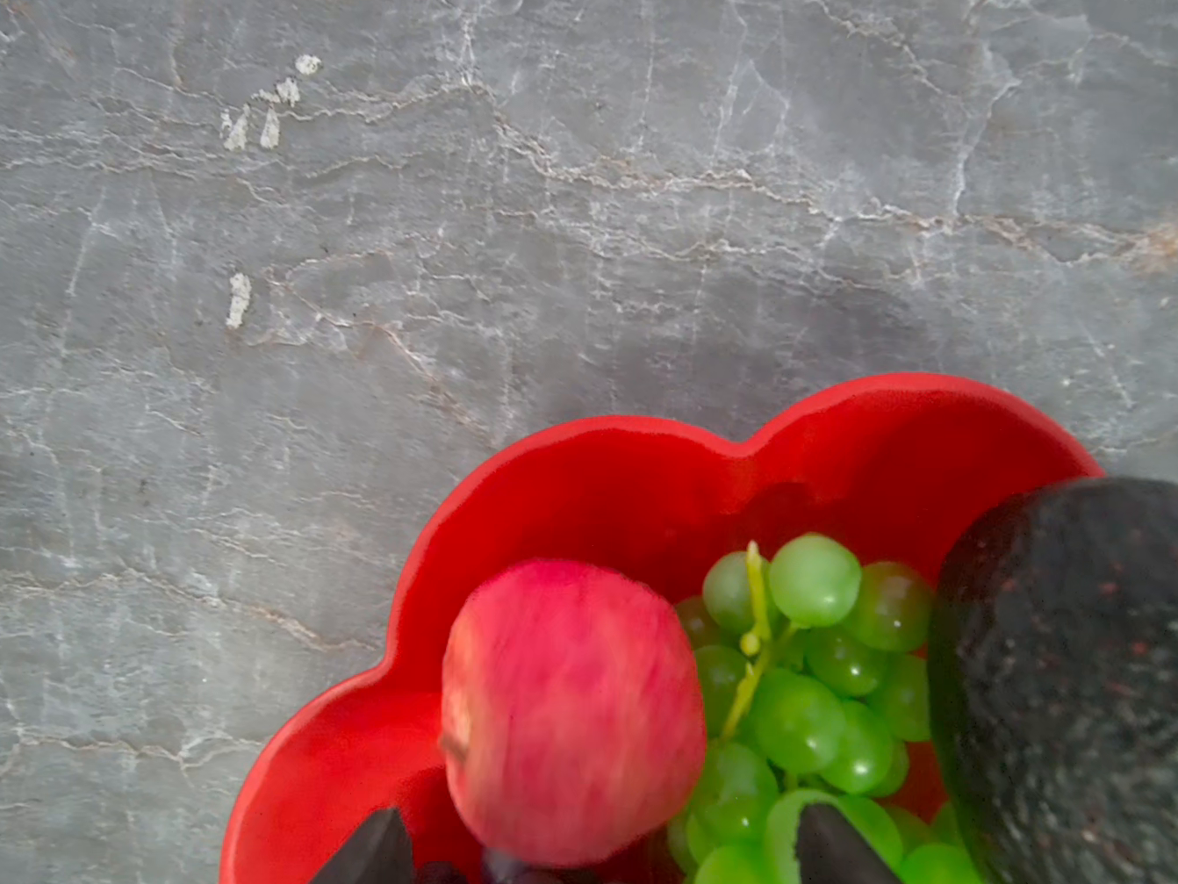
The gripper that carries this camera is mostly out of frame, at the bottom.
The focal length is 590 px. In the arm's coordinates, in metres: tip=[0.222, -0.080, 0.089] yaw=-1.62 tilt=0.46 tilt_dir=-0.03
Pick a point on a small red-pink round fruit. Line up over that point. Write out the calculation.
Small red-pink round fruit: pixel (575, 727)
Spot straight below the gripper: (579, 832)
Offset right in the picture ~ -0.001 m
Offset up in the picture ~ 0.017 m
Picture right, in the arm's axes = (cos(yaw), sin(yaw)) = (cos(-1.62), sin(-1.62)) = (-0.049, -0.999)
Picture up, in the arm's axes = (-sin(yaw), cos(yaw)) = (0.999, -0.049)
Move = offset right * picture right + offset up * picture up = -0.001 * (-0.049, -0.999) + 0.017 * (0.999, -0.049) = (0.017, 0.000) m
Target = tip + move = (0.222, -0.080) + (0.017, 0.000) = (0.239, -0.080) m
Distance to move = sqrt(0.017**2 + 0.000**2) = 0.017 m
Already lined up (within 0.02 m)? 0.017 < 0.02, so yes
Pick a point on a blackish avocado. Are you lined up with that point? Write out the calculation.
Blackish avocado: pixel (1149, 738)
Spot straight below the gripper: (579, 832)
Offset right in the picture ~ 0.083 m
Offset up in the picture ~ 0.020 m
Picture right, in the arm's axes = (cos(yaw), sin(yaw)) = (cos(-1.62), sin(-1.62)) = (-0.049, -0.999)
Picture up, in the arm's axes = (-sin(yaw), cos(yaw)) = (0.999, -0.049)
Move = offset right * picture right + offset up * picture up = 0.083 * (-0.049, -0.999) + 0.020 * (0.999, -0.049) = (0.016, -0.084) m
Target = tip + move = (0.222, -0.080) + (0.016, -0.084) = (0.238, -0.164) m
Distance to move = sqrt(0.016**2 + (-0.084)**2) = 0.086 m
Lined up (within 0.02 m)? 0.086 >= 0.02, so no
